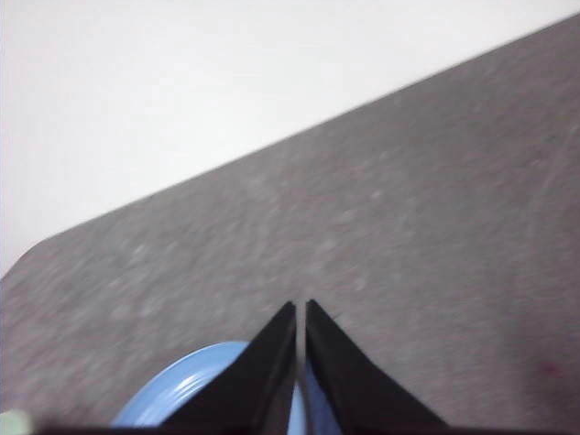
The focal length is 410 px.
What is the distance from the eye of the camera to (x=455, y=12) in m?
0.600

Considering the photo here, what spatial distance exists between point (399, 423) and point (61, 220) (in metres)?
0.980

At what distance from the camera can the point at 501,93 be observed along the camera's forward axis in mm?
525

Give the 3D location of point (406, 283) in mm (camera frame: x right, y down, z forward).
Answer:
(103, 59, 365)

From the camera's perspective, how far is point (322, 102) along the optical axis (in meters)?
0.699

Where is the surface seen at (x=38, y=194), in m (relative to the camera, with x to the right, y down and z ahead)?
(-0.518, -0.047, 0.865)

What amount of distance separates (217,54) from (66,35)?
0.242 m

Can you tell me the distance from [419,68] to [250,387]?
26.38 inches

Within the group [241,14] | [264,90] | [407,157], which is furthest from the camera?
[264,90]

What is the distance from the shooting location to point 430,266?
367mm

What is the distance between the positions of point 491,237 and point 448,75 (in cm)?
36.8

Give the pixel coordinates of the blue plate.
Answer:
(186, 390)

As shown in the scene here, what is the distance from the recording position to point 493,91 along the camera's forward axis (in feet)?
1.768

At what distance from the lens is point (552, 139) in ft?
1.370

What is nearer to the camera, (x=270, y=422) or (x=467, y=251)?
(x=270, y=422)

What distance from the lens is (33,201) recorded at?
877 mm

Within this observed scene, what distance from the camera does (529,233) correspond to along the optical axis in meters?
0.344

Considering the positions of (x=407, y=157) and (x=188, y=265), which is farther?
(x=188, y=265)
